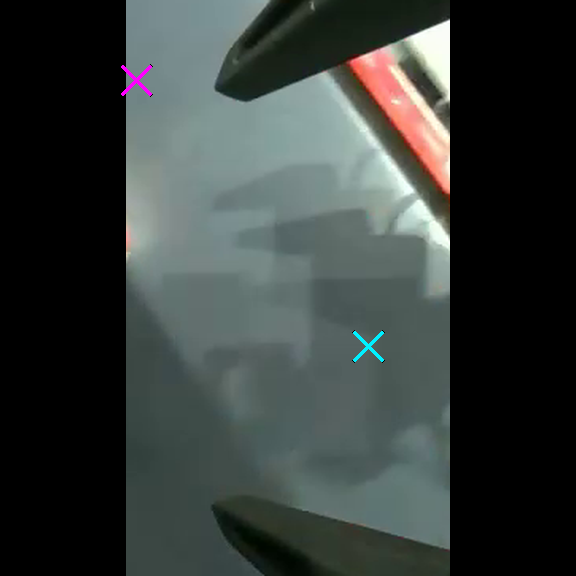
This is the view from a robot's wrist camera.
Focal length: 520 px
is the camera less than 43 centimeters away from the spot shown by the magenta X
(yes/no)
yes
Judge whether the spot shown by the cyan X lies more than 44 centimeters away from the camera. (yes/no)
no
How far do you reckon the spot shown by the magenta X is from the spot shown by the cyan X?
17.3 centimeters
